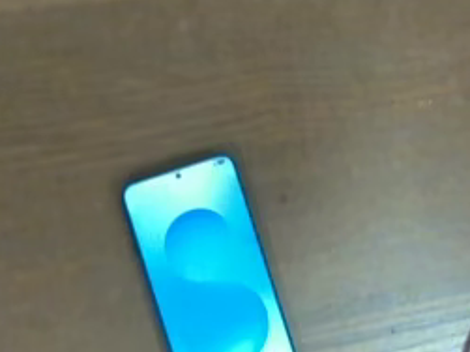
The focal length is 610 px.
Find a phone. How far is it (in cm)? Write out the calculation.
Location: (184, 205)
Edges: (158, 308), (269, 273)
Size in the image = sqrt((269 - 158)^2 + (308 - 273)^2) = 116 px
Real size: about 7.2 cm
Distance from the camera = focal length * real size / size in the image = 610 * 7.2 / 116 = 37.9 cm
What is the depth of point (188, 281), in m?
0.372
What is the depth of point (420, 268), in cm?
42.3
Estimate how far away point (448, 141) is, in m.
0.438
